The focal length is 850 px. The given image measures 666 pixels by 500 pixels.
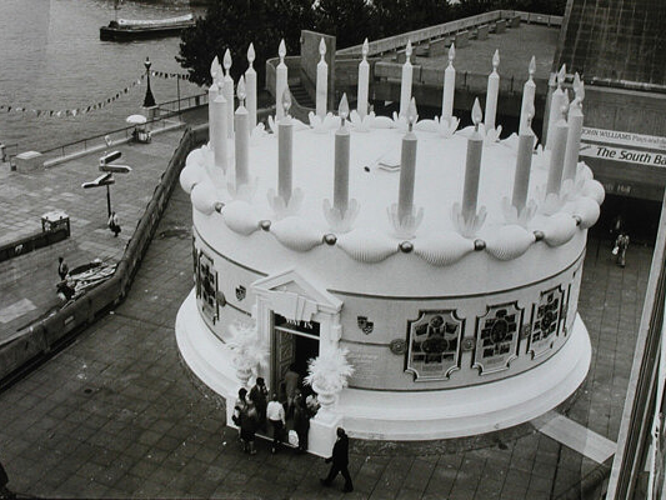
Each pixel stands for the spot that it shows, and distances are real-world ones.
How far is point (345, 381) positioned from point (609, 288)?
12423mm

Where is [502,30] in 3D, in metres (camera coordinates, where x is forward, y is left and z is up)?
(56.52, -11.35, 14.64)

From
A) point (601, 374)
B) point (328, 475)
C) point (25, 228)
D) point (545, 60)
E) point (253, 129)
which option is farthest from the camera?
point (545, 60)

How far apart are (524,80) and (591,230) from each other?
938 centimetres

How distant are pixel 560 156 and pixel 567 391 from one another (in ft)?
18.9

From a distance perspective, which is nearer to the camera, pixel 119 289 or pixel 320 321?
pixel 320 321

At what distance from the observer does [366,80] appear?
87.8ft

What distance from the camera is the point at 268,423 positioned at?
18.5m

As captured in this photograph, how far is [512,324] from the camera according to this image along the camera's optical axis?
19.4 metres

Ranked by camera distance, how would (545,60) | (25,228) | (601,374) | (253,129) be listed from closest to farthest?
(601,374)
(253,129)
(25,228)
(545,60)

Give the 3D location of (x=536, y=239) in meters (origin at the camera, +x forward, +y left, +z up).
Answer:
(18.88, -4.54, 0.24)

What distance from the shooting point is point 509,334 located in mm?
19431

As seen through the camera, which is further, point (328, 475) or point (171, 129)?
point (171, 129)

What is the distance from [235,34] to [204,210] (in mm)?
39195

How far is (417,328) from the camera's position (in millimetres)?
18655

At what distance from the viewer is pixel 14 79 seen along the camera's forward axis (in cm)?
7521

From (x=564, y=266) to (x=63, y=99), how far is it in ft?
193

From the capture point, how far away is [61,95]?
7110cm

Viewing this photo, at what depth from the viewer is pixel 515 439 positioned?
18993 millimetres

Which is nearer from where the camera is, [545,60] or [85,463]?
[85,463]

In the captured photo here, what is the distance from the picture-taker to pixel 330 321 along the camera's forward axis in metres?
18.7

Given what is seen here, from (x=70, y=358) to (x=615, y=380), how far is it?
1401 centimetres

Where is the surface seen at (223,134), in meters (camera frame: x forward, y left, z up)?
(21.25, 2.75, 2.89)
